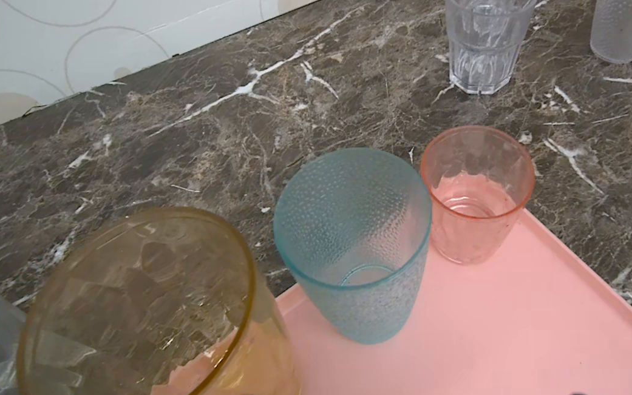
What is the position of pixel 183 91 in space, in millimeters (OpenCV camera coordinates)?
(-131, -105, 470)

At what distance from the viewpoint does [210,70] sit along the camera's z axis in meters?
0.482

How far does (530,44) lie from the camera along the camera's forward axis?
0.419 m

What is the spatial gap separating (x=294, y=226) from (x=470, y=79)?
26.1 cm

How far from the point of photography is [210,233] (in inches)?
7.61

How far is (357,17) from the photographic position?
0.497 metres

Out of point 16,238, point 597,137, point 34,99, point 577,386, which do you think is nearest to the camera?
point 577,386

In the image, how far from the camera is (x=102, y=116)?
46.8 centimetres

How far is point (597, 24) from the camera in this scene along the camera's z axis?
1.226 feet

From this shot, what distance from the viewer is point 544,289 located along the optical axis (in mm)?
271

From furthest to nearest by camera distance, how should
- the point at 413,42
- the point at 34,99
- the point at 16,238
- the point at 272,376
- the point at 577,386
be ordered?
the point at 34,99
the point at 413,42
the point at 16,238
the point at 577,386
the point at 272,376

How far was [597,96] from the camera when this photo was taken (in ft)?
1.183

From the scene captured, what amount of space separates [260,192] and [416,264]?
214 millimetres

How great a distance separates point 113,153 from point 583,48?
0.495 m

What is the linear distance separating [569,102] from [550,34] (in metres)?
0.108

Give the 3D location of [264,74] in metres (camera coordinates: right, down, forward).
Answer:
(-0.050, -0.124, 0.465)

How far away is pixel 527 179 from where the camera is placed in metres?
0.238

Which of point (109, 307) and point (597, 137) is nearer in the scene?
point (109, 307)

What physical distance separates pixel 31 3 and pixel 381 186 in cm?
41.9

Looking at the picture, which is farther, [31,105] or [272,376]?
[31,105]

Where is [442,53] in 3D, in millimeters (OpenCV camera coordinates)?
(143, -152, 438)

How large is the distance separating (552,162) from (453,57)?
0.136 meters

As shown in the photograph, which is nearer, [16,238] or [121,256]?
[121,256]
